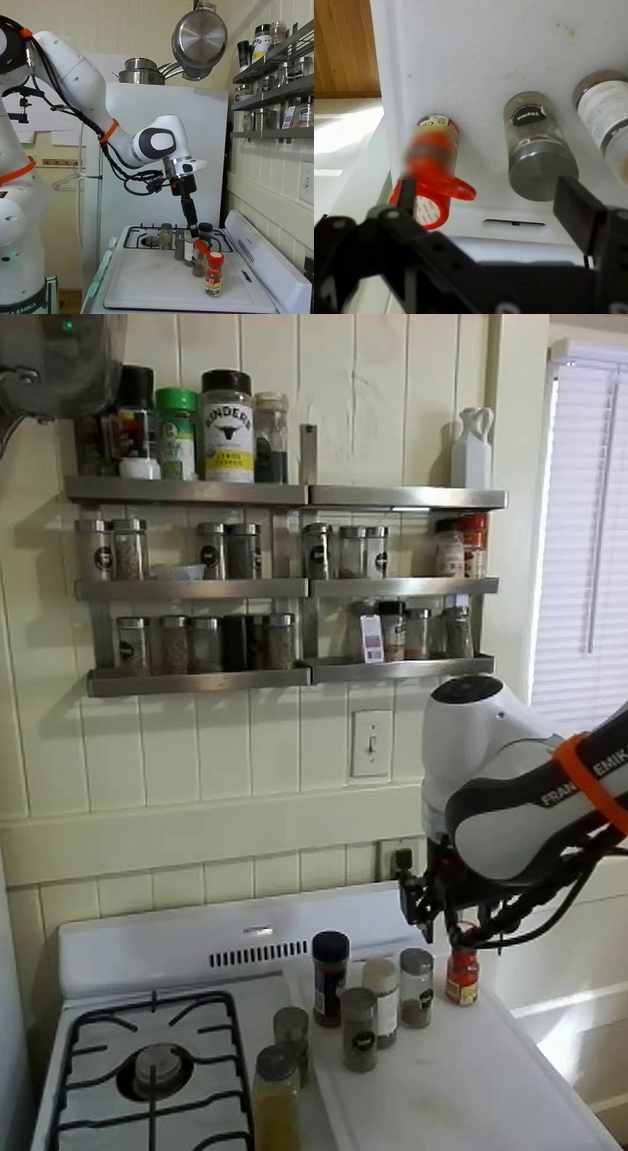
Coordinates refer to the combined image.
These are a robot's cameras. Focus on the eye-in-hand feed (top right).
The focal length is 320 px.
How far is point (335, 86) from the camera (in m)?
1.39
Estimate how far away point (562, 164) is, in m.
0.20
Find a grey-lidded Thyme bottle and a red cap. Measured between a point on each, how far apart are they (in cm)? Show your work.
Grey-lidded Thyme bottle: at (533, 131), depth: about 22.2 cm
Red cap: at (438, 209), depth: about 22.7 cm
Offset in the image plane: about 8.6 cm
Depth offset = 22.7 - 22.2 = 0.5 cm
Distance = sqrt(offset in the image plane^2 + depth offset^2) = sqrt(8.6^2 + 0.5^2) = 8.6 cm
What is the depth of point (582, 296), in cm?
8.3
